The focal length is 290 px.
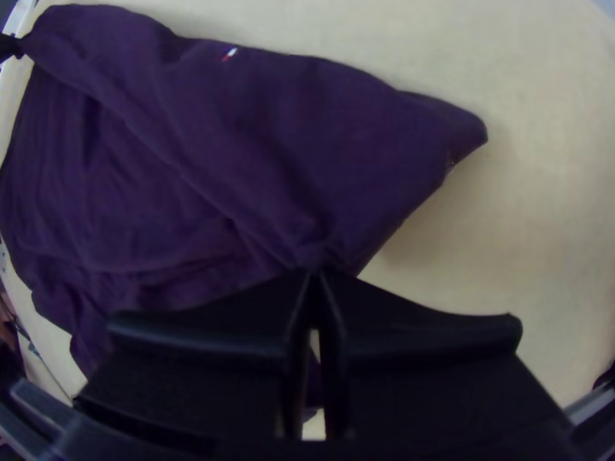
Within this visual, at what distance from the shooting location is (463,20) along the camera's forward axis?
0.431 feet

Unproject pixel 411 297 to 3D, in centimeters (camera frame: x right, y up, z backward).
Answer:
(6.1, -4.1, -16.4)

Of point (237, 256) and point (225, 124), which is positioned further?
point (237, 256)

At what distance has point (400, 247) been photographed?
0.161 meters

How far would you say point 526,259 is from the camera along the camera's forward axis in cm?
14.3

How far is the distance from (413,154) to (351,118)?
35 mm

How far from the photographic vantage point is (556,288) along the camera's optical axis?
13.9 centimetres

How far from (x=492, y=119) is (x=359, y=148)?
88 millimetres

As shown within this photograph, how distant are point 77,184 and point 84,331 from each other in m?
0.155

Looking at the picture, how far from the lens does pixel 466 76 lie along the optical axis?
0.138 metres

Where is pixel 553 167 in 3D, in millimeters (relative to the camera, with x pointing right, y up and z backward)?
(152, 34, -131)

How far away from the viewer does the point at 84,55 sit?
0.186 meters

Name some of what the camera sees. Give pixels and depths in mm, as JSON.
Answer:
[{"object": "shirt", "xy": [275, 128], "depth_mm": 144}]

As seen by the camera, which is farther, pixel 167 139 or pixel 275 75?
pixel 167 139

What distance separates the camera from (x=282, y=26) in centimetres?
16.0

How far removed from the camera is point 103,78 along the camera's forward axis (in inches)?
7.10

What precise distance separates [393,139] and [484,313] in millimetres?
121
